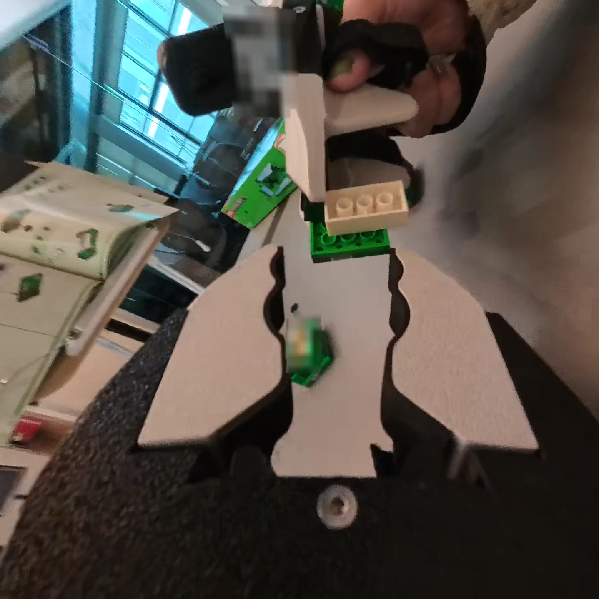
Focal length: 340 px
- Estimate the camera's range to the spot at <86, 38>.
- 159.9 inches
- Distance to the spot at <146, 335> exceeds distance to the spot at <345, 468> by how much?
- 54.6 inches
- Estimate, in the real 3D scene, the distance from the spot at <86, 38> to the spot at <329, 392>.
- 220.6 inches
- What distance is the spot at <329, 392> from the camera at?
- 9.1 inches
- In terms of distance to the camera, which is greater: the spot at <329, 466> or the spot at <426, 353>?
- the spot at <329, 466>
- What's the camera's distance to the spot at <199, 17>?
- 147.2 inches
